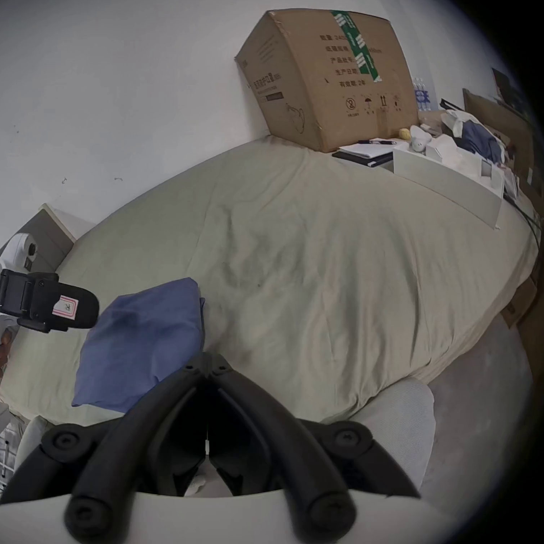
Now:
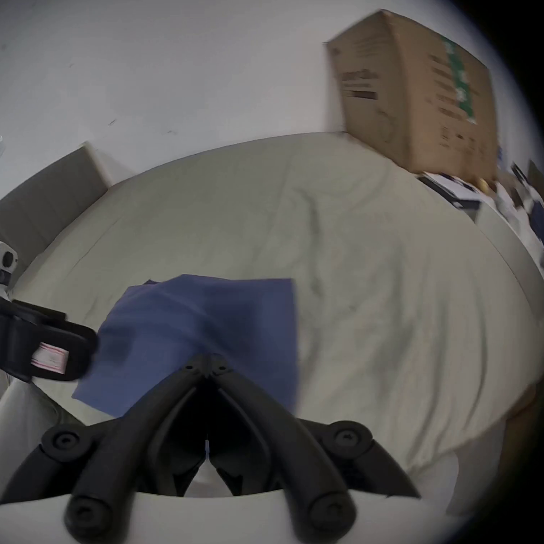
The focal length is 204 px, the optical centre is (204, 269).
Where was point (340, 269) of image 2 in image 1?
[249, 260]
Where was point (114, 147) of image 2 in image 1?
[70, 204]
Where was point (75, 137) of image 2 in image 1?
[32, 200]
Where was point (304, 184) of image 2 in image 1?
[226, 198]
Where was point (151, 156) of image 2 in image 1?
[105, 205]
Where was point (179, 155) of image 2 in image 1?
[129, 198]
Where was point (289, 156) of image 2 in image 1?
[217, 176]
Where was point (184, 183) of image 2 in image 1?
[134, 224]
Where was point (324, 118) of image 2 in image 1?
[249, 128]
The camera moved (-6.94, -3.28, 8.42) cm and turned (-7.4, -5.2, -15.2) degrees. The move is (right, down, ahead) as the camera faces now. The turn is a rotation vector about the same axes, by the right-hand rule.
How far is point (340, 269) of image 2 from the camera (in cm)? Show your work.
Same point in image 1: (249, 260)
Lens distortion: too large to triangulate
Depth ≈ 22.9 cm
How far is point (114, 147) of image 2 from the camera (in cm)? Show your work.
Same point in image 1: (70, 204)
Lens distortion: too large to triangulate
Depth ≈ 108.4 cm
